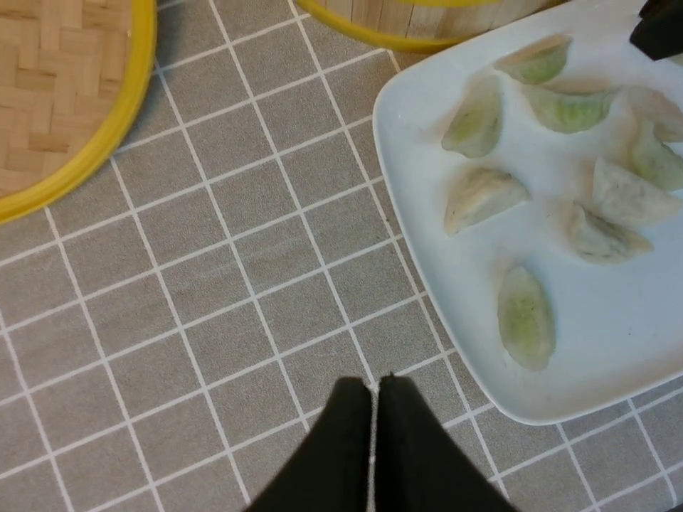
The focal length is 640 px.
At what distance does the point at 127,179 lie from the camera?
1.329ft

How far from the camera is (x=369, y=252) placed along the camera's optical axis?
0.400 m

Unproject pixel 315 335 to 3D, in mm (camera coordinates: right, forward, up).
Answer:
(-16, 392, -49)

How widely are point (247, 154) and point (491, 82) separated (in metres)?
0.161

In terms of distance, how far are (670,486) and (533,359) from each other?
120 mm

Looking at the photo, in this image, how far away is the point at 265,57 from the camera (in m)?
0.418

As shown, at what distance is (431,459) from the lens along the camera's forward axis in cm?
8.4

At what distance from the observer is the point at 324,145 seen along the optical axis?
410mm

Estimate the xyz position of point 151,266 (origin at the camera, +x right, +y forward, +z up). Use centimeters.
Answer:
(-11.6, 39.7, -0.6)

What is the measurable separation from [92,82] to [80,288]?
0.125 metres

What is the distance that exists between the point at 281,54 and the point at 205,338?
188 millimetres

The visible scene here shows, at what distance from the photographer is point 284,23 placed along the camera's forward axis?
1.382 ft

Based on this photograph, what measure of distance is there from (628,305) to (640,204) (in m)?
0.063

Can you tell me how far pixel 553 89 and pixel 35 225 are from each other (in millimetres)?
334

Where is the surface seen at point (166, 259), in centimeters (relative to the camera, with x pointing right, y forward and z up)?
(-10.7, 39.8, -0.2)

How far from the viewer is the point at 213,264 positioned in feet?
1.305

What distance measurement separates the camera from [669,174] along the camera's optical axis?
390 millimetres

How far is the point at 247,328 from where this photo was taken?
39.2cm
